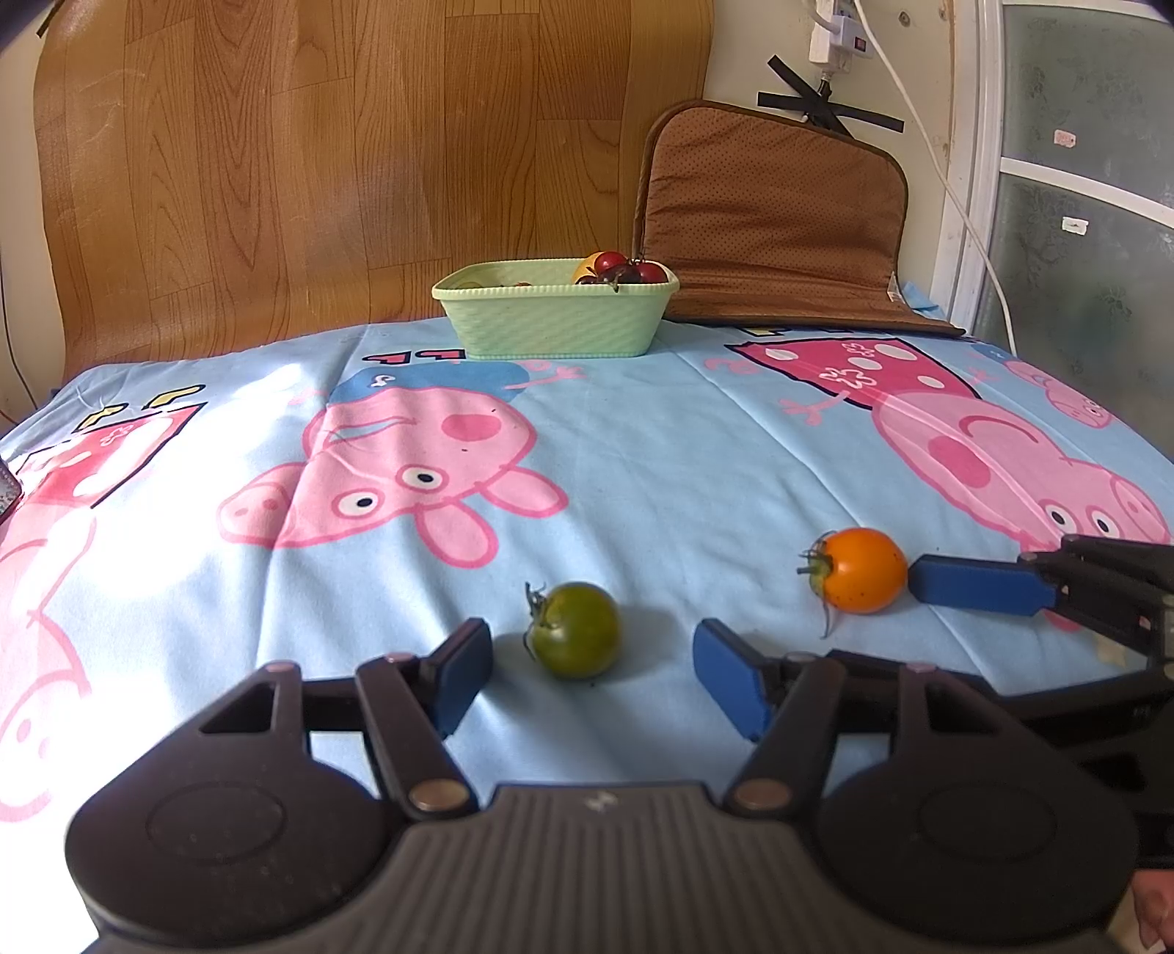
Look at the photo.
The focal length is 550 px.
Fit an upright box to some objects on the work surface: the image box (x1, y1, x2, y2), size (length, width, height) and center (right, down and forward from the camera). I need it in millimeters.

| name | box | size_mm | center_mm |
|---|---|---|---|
| green cherry tomato | [525, 582, 621, 679] | [24, 19, 22] | [-4, 46, 148] |

